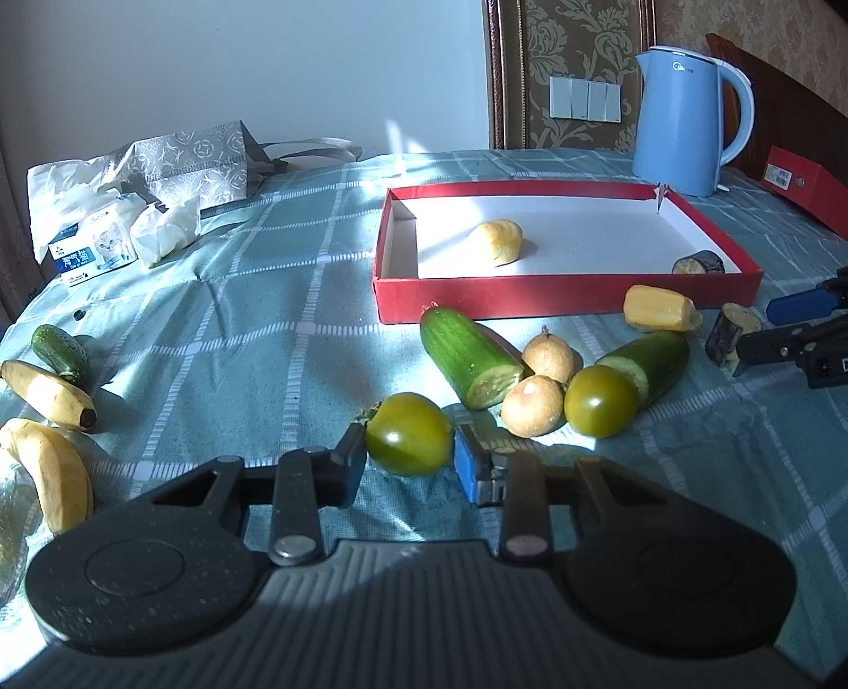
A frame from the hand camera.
How wide is the small cucumber at pixel x=481, y=371, for grasping purposes?

About 0.030m.

For the red-rimmed box at pixel x=596, y=240 and the small cucumber at pixel x=481, y=371, which is farther from the camera?

The red-rimmed box.

